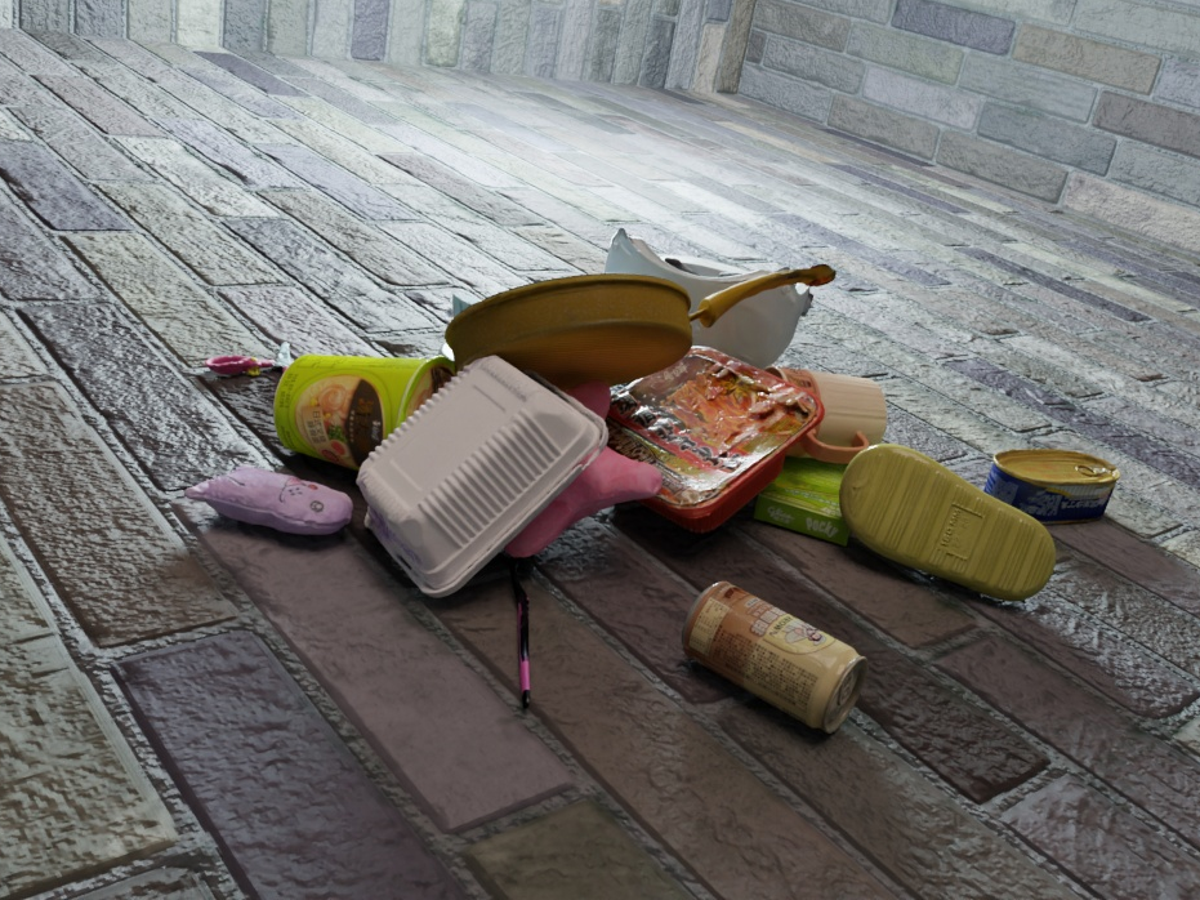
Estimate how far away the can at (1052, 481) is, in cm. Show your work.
Edges: (990, 469), (1109, 499)
Real size: about 12.2 cm
Size in the image = sqrt((1109 - 990)^2 + (499 - 469)^2) = 123 px
Focal length: about 1180 px
Distance from the camera = focal length * real size / size in the image = 1180 * 12.2 / 123 = 117.0 cm
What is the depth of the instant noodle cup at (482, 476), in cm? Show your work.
Edges: (393, 560), (565, 392)
Real size: about 17.2 cm
Size in the image = sqrt((565 - 393)^2 + (560 - 392)^2) = 240 px
Distance from the camera = focal length * real size / size in the image = 1180 * 17.2 / 240 = 84.6 cm
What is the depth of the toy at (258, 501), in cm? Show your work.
Edges: (194, 485), (348, 524)
Real size: about 11.6 cm
Size in the image = sqrt((348 - 194)^2 + (524 - 485)^2) = 159 px
Distance from the camera = focal length * real size / size in the image = 1180 * 11.6 / 159 = 86.1 cm
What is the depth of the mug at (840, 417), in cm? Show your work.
Edges: (769, 369), (882, 440)
Real size: about 12.3 cm
Size in the image = sqrt((882 - 769)^2 + (440 - 369)^2) = 133 px
Distance from the camera = focal length * real size / size in the image = 1180 * 12.3 / 133 = 109.1 cm
